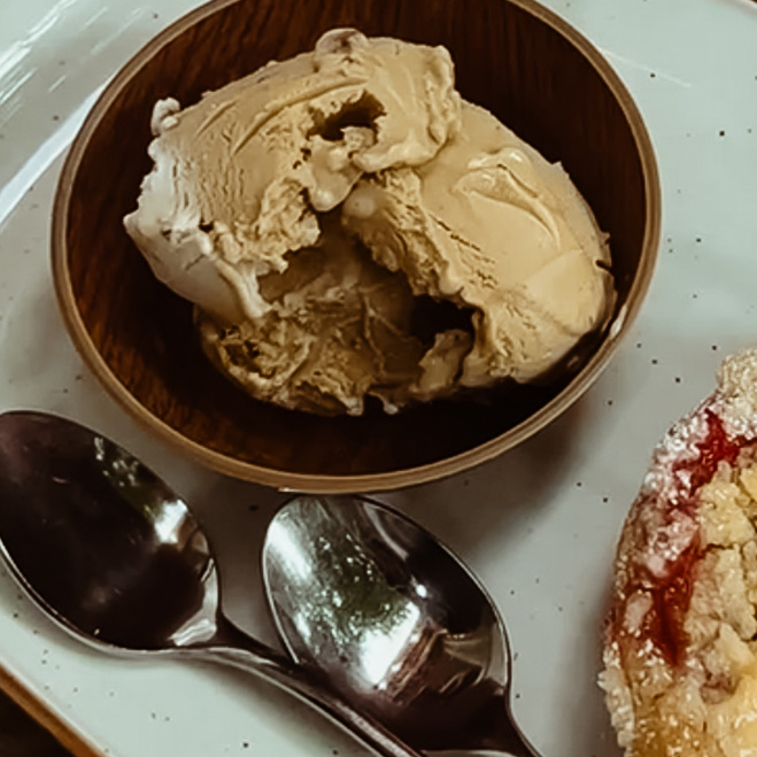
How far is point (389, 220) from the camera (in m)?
0.550
